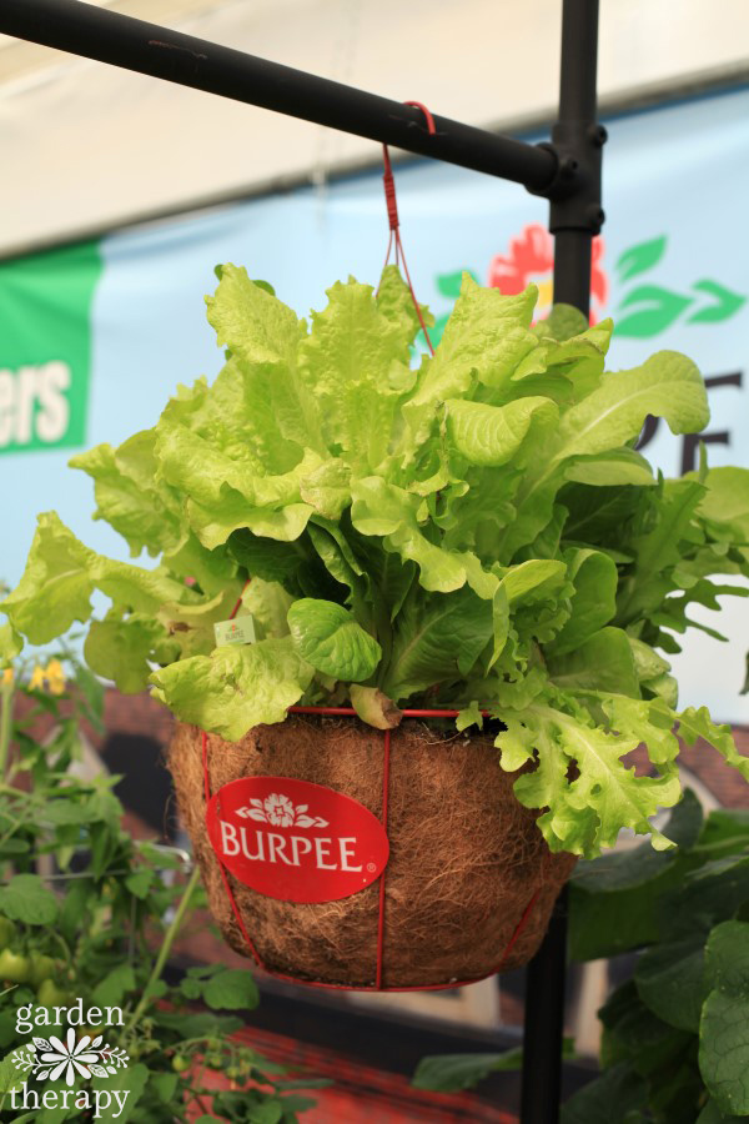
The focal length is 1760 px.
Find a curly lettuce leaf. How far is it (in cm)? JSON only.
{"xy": [235, 686], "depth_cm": 114.8}
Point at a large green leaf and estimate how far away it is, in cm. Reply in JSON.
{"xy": [355, 371], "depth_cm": 125.2}
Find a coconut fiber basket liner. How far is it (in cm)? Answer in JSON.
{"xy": [430, 872], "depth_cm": 121.1}
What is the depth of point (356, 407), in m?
1.217
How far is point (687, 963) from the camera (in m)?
1.568
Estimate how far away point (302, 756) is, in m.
1.207
